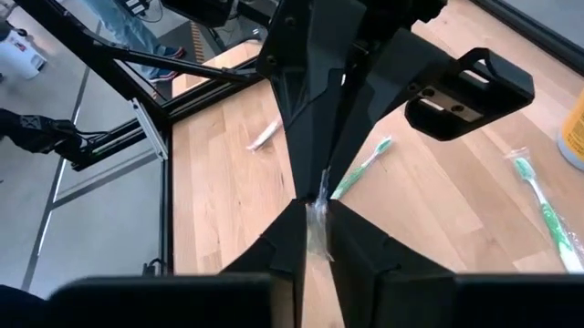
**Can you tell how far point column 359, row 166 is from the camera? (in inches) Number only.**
19.0

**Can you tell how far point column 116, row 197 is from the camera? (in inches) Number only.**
77.7

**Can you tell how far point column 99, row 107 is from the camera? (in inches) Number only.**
106.2

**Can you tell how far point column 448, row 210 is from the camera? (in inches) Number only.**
15.9

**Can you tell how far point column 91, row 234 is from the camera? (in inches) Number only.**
73.6

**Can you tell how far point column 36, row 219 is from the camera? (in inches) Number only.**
85.5

